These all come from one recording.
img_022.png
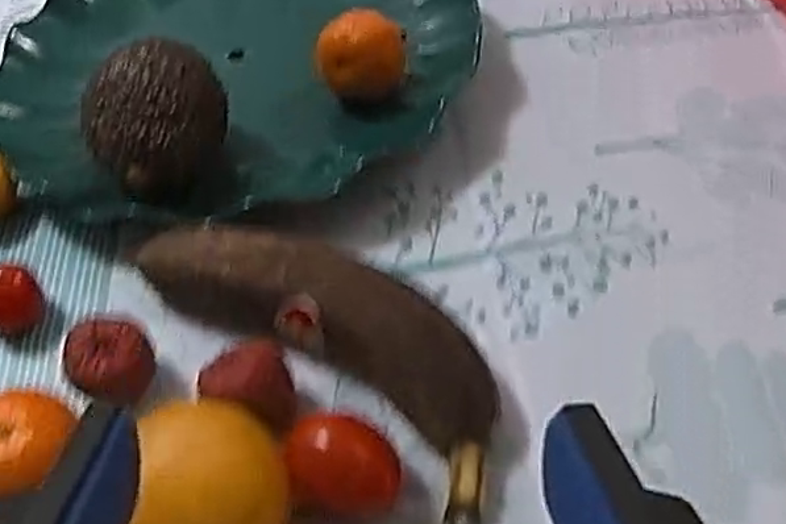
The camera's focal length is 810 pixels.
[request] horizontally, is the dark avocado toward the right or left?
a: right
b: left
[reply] b: left
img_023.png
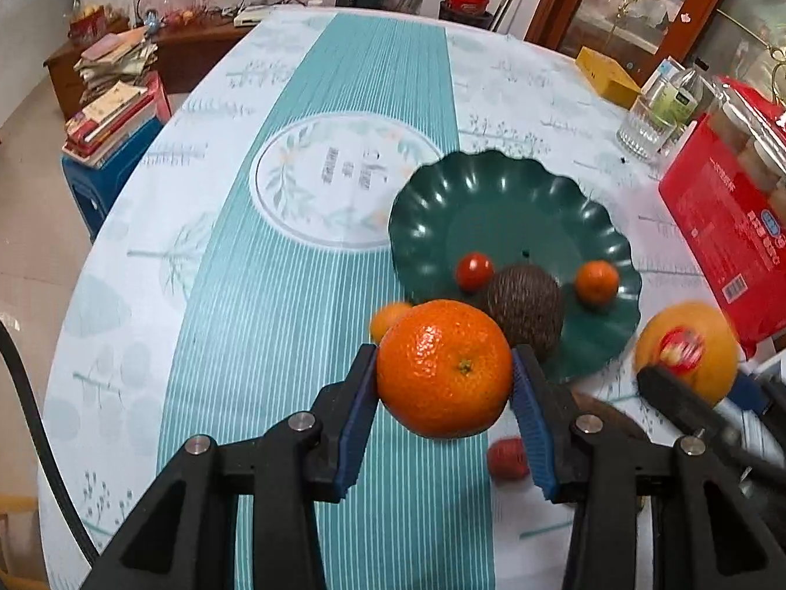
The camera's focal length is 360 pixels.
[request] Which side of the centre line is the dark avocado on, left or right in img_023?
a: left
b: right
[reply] b: right
